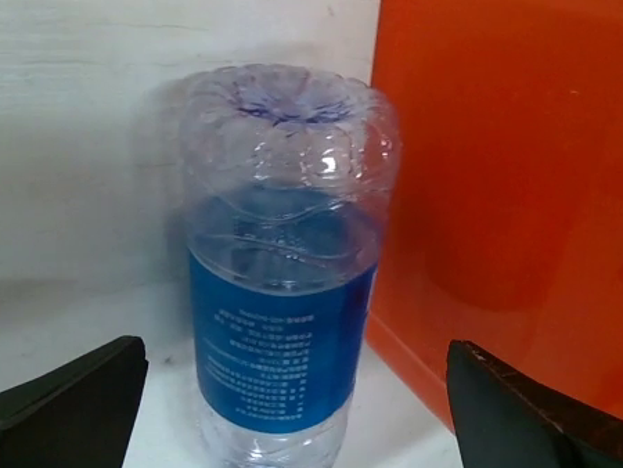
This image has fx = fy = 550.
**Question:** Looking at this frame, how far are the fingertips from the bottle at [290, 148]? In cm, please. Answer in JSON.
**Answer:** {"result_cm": 5.4}

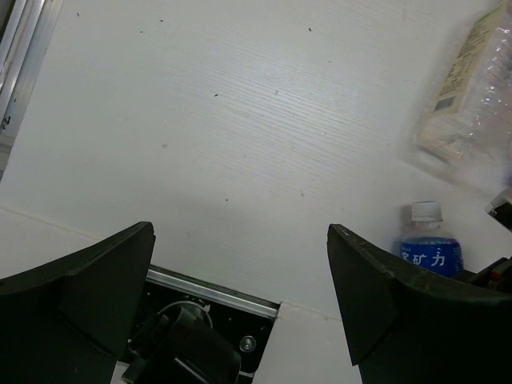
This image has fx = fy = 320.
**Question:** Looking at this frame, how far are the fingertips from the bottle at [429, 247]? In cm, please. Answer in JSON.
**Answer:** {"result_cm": 27.8}

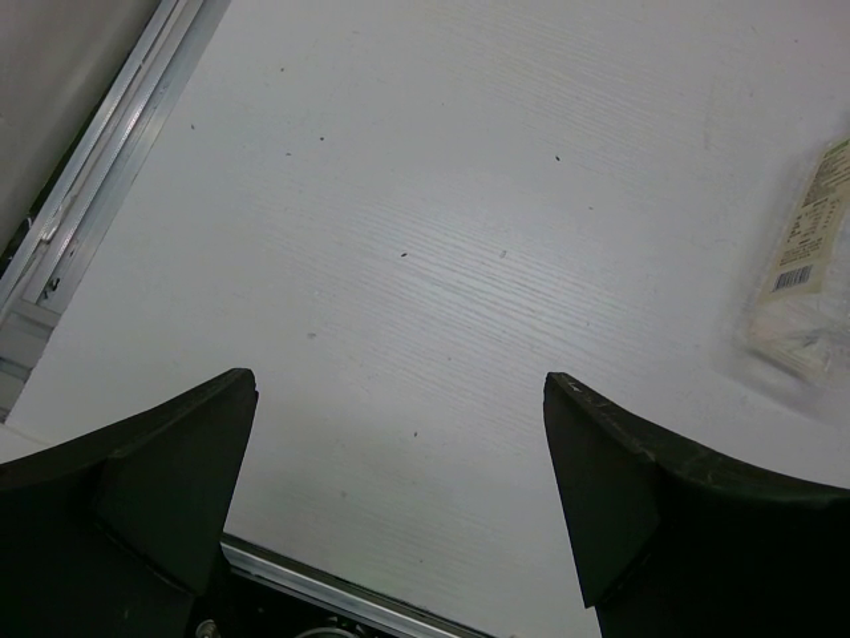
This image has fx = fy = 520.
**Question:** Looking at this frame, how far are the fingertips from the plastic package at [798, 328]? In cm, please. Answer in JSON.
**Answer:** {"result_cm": 30.8}

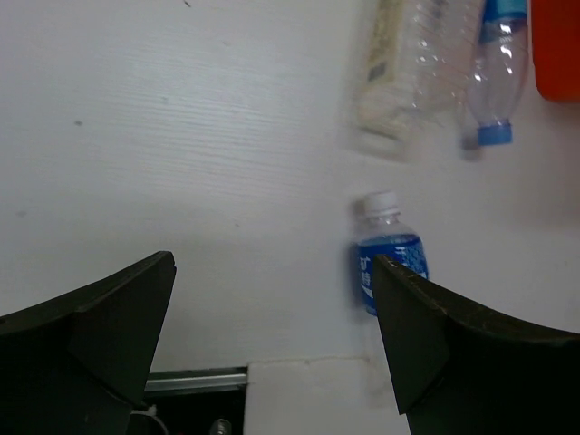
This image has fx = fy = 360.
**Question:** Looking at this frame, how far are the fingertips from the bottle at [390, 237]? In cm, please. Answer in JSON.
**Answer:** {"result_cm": 21.2}

